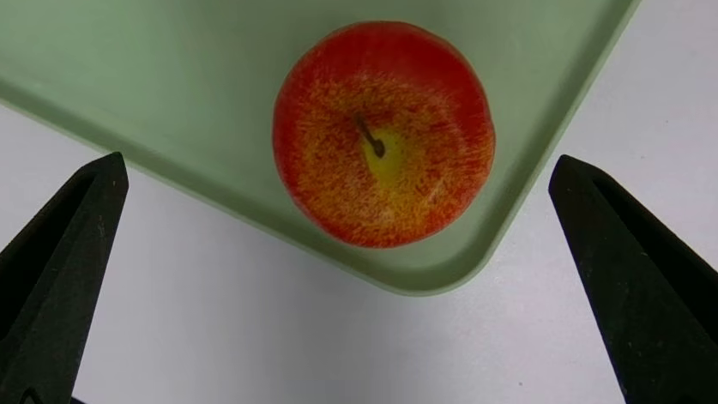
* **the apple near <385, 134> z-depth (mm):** 183
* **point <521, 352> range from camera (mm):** 268
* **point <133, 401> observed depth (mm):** 287
